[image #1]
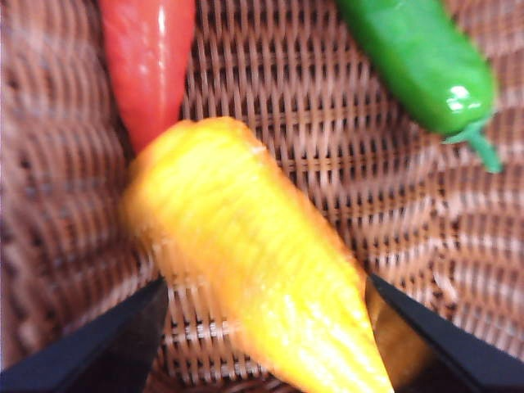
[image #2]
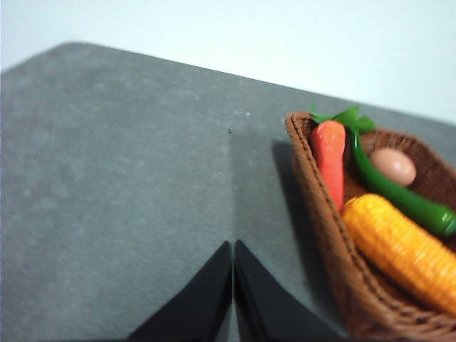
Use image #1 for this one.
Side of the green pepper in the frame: right.
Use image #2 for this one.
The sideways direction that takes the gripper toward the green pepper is right.
